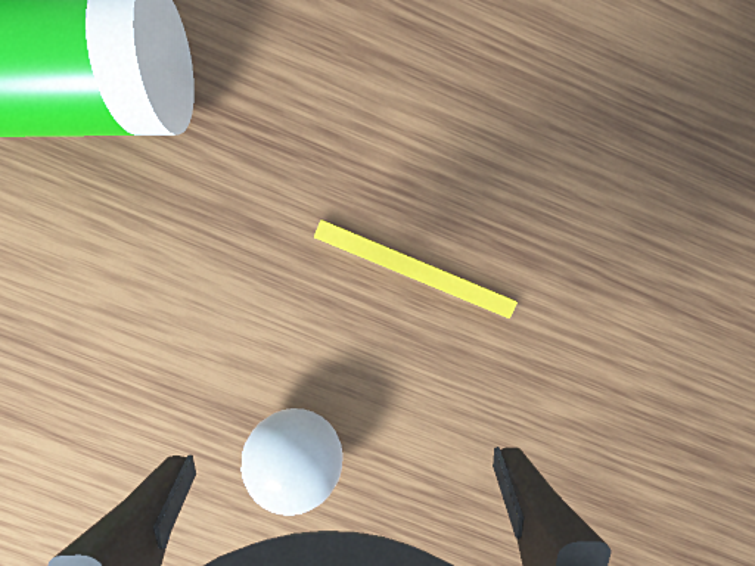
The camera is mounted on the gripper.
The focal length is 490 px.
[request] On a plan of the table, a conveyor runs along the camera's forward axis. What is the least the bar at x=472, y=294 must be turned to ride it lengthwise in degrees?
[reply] 65°
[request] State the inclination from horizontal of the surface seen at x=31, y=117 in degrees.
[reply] 58°
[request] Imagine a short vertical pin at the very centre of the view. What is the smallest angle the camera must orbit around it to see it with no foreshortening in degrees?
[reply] 82°
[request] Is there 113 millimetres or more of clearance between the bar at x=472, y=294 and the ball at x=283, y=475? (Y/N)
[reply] N
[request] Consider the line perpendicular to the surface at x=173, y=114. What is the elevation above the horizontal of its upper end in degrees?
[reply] 0°
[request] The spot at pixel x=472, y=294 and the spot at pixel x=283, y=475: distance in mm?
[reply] 108 millimetres
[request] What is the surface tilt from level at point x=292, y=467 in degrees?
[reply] 22°
